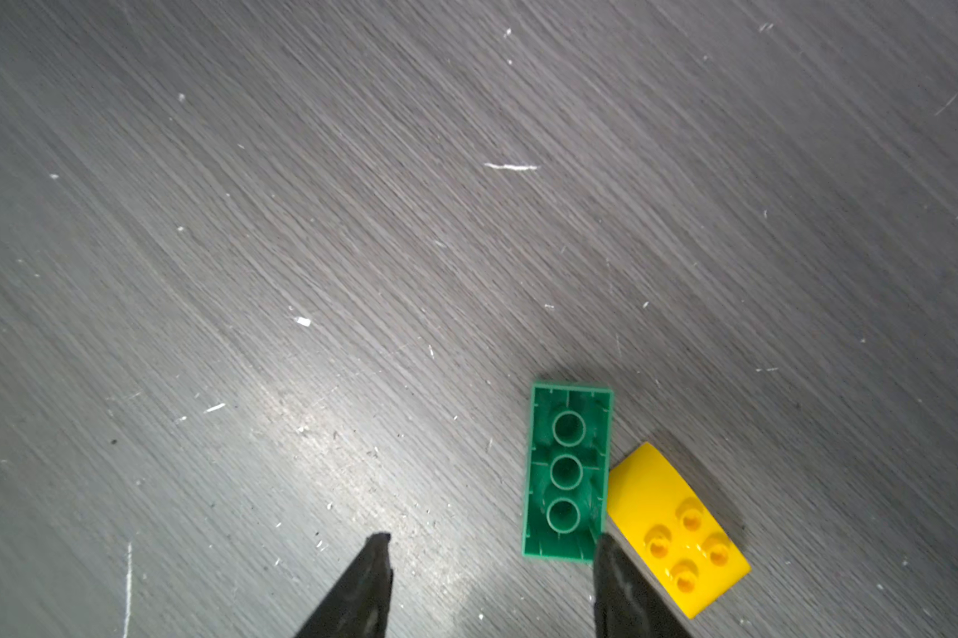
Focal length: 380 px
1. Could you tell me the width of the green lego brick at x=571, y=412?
roughly 31 mm
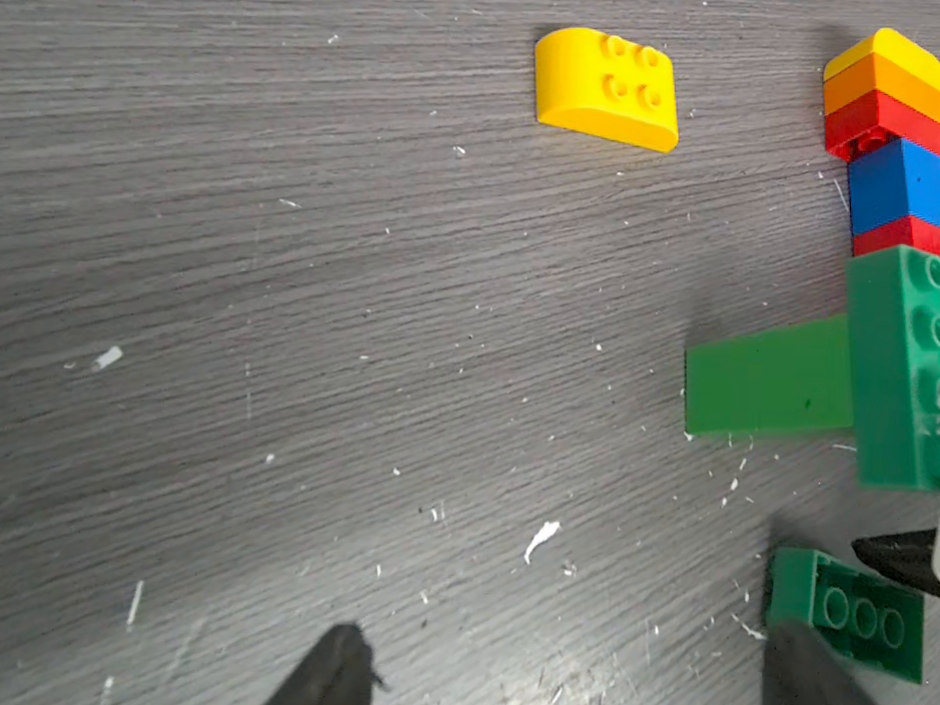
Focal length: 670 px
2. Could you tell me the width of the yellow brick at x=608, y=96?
roughly 36 mm
